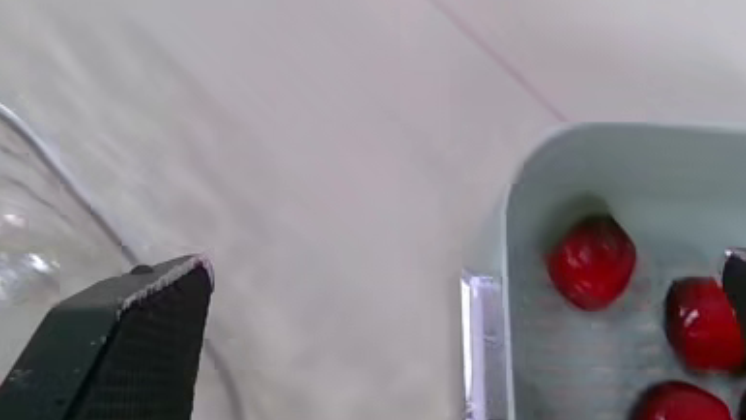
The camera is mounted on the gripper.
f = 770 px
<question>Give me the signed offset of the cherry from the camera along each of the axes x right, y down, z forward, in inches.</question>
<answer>(2.5, 0.6, 10.1)</answer>
